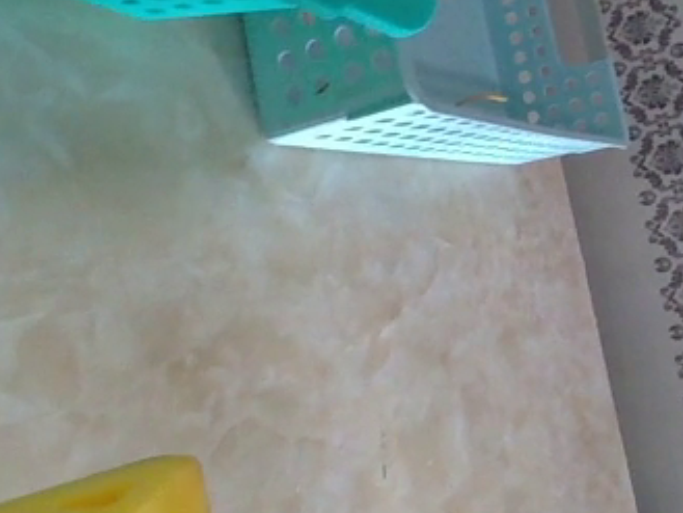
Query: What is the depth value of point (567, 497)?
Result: I'd say 53.6 cm.
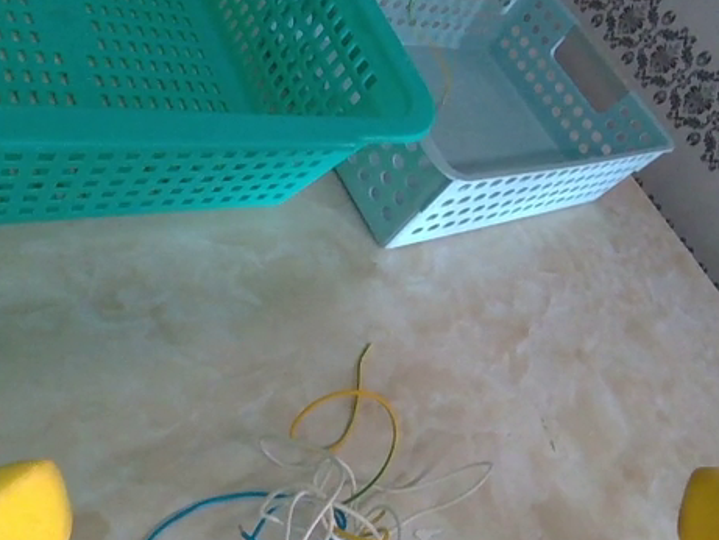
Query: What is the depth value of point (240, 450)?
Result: I'd say 27.7 cm.
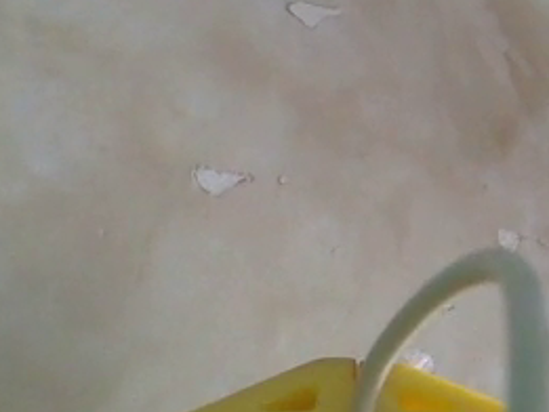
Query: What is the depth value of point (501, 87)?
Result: I'd say 22.0 cm.
